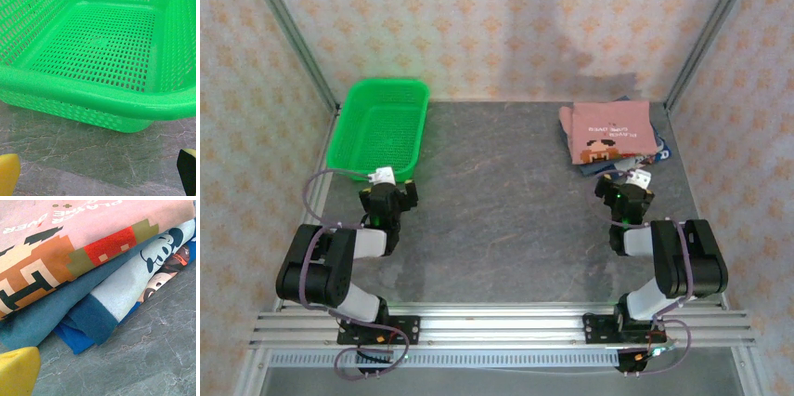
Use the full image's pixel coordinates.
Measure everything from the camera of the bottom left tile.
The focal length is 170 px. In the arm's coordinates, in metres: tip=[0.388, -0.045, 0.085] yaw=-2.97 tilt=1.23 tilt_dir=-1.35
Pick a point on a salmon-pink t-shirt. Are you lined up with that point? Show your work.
Salmon-pink t-shirt: pixel (70, 229)
Where the gripper would land if it went straight down: (135, 389)
Offset right in the image ≈ -0.042 m
Offset up in the image ≈ 0.100 m
Image right, in the arm's axes = (cos(yaw), sin(yaw)) = (cos(-2.97), sin(-2.97)) = (-0.985, -0.171)
Image up, in the arm's axes = (-sin(yaw), cos(yaw)) = (0.171, -0.985)
Move = offset right × image right + offset up × image up = -0.042 × (-0.985, -0.171) + 0.100 × (0.171, -0.985) = (0.058, -0.091) m
Target = tip + move = (0.388, -0.045) + (0.058, -0.091) = (0.446, -0.136) m
Distance to move = √(0.058² + (-0.091)²) = 0.108 m
Lined up (within 0.02 m)? 0.108 ≥ 0.02, so no
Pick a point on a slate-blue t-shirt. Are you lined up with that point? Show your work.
Slate-blue t-shirt: pixel (49, 314)
Where the gripper would land if it went straight down: (135, 389)
Offset right in the image ≈ -0.076 m
Offset up in the image ≈ 0.055 m
Image right, in the arm's axes = (cos(yaw), sin(yaw)) = (cos(-2.97), sin(-2.97)) = (-0.985, -0.171)
Image up, in the arm's axes = (-sin(yaw), cos(yaw)) = (0.171, -0.985)
Move = offset right × image right + offset up × image up = -0.076 × (-0.985, -0.171) + 0.055 × (0.171, -0.985) = (0.084, -0.041) m
Target = tip + move = (0.388, -0.045) + (0.084, -0.041) = (0.472, -0.086) m
Distance to move = √(0.084² + (-0.041)²) = 0.093 m
Lined up (within 0.02 m)? 0.093 ≥ 0.02, so no
